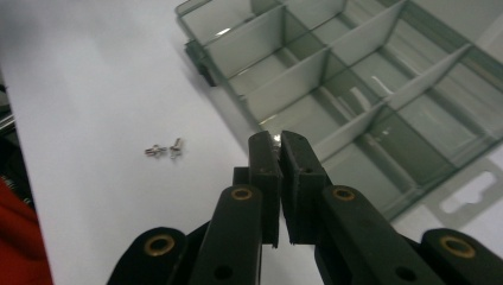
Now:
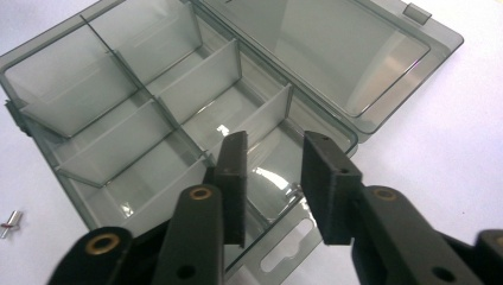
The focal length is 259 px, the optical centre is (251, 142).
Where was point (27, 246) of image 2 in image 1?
[189, 169]
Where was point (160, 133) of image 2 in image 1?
[311, 86]
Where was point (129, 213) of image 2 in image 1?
hidden
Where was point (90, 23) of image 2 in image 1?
out of view
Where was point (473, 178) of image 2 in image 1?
out of view
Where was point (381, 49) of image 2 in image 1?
out of view
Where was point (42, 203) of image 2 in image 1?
[198, 136]
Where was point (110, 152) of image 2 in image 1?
[276, 94]
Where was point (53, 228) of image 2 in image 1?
[210, 157]
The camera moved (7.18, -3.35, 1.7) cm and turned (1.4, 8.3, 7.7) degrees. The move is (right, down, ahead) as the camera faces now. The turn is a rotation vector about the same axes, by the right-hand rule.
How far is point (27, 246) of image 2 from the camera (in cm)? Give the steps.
Match in image 1: (189, 169)
Lens distortion: small
Without the rotation = (189, 169) rotated by (-1.4, -8.3, -7.7) degrees = (152, 188)
Shift in x = 152 - 27 = 125 px
Pixels from centre = 152 - 251 = -99 px
Depth = (focal length · move right - pixels from centre · move ahead) / shift = (259 · 7.18 - (-99) · 1.7) / 125 = (1859.62 - (-168.3)) / 125 = 2027.92 / 125 = 16.2 cm
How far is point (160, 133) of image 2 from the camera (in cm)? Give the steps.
Match in image 1: (311, 86)
Lens distortion: small
Without the rotation = (311, 86) rotated by (-1.4, -8.3, -7.7) degrees = (265, 89)
Shift in x = 265 - 160 = 105 px
Pixels from centre = 265 - 251 = 14 px
Depth = (focal length · move right - pixels from centre · move ahead) / shift = (259 · 7.18 - 14 · 1.7) / 105 = (1859.62 - 23.8) / 105 = 1835.82 / 105 = 17.5 cm
